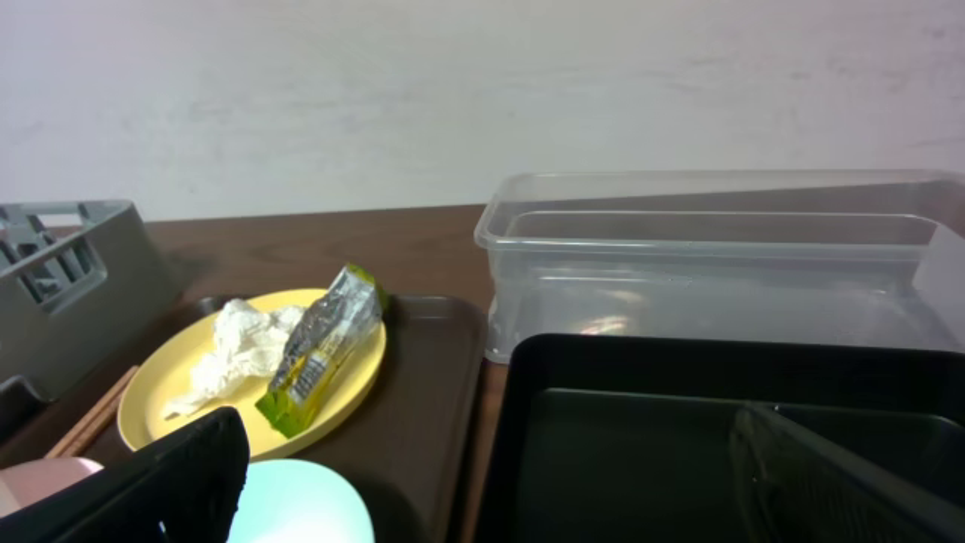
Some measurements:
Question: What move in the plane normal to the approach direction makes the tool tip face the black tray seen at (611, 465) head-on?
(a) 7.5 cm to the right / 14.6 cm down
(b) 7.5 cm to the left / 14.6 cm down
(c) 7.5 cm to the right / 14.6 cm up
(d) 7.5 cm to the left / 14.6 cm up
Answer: (a)

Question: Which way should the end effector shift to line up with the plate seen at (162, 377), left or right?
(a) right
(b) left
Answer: (b)

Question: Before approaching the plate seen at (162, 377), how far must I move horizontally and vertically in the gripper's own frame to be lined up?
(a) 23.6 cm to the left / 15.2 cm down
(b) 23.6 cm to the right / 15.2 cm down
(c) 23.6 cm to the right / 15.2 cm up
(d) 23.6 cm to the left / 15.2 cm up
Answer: (a)

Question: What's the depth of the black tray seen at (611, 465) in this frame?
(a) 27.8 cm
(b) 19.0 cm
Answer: (a)

